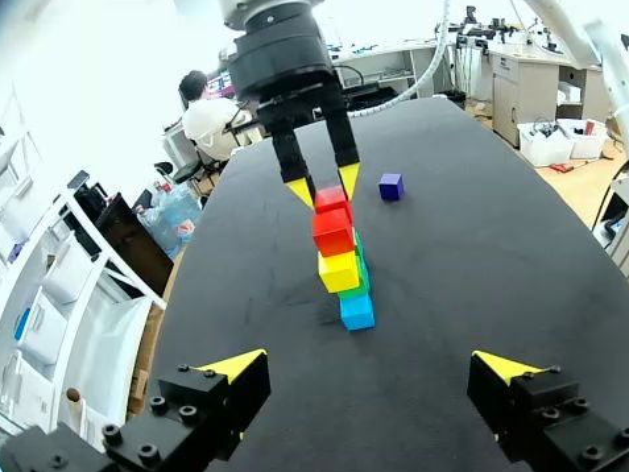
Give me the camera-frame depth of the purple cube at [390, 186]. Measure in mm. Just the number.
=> 409
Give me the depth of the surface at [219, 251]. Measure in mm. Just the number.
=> 484
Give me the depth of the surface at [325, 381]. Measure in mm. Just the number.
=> 257
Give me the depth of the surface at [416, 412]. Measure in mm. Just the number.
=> 203
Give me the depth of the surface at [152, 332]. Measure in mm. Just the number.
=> 1516
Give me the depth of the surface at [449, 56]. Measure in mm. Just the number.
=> 2096
